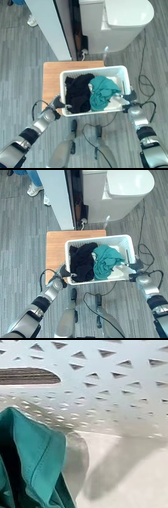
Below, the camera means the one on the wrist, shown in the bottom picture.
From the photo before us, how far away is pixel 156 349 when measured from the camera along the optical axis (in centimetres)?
11.0

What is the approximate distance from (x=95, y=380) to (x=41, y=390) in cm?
5.2

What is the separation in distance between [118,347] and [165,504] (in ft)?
0.575

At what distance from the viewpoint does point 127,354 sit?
11.6cm

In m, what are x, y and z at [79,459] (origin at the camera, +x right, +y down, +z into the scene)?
(-0.005, 0.034, 0.273)

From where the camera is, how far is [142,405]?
16.7 cm

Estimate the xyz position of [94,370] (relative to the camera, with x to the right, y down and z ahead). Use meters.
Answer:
(0.005, -0.025, 0.131)

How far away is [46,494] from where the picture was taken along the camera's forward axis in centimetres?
18.6

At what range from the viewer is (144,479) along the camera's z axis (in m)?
0.259

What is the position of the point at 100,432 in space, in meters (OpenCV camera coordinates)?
(0.013, 0.007, 0.242)

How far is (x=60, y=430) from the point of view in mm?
265

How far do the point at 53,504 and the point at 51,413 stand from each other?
7.0cm

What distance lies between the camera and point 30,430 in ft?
0.606

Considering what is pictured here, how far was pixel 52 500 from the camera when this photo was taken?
0.203m

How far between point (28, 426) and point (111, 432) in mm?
72

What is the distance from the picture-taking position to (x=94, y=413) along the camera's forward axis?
194mm
